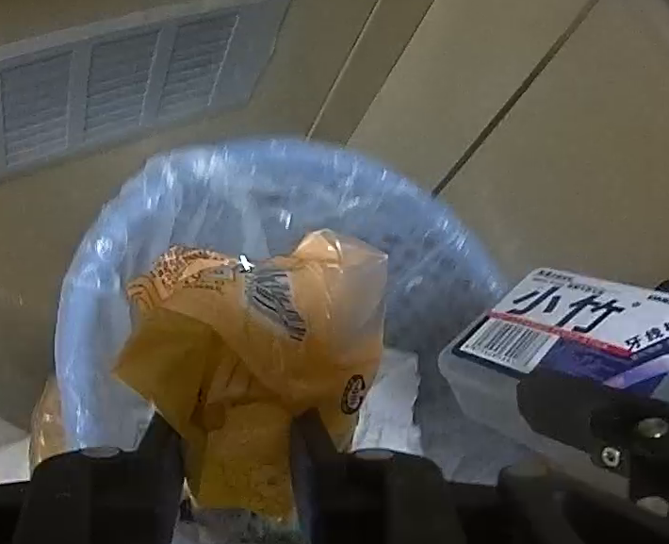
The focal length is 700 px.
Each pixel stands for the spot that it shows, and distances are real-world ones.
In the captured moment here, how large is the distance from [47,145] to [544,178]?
242mm

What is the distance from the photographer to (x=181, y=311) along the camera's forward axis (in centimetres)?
14.0

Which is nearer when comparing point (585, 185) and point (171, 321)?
point (171, 321)

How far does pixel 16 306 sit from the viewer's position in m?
0.412

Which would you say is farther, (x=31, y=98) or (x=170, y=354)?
(x=31, y=98)

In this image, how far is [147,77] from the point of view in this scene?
285 mm

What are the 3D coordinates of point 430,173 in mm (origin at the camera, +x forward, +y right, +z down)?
(420, 58, -59)

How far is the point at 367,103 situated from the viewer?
43.3 cm

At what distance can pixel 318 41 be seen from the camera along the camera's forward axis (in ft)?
1.103

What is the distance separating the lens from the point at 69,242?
1.235 feet

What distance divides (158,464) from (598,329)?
140mm

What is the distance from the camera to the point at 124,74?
27.5 cm

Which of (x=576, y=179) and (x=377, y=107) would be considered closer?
(x=576, y=179)

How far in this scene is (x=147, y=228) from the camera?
1.096ft

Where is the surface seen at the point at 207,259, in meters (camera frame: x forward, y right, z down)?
(0.152, -0.028, -0.003)

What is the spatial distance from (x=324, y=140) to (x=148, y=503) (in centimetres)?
36.8

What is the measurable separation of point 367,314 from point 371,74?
26.6 centimetres

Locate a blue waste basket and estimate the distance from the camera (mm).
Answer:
(95, 268), 307 mm

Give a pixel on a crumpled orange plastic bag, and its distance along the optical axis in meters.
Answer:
(260, 335), 0.145 meters
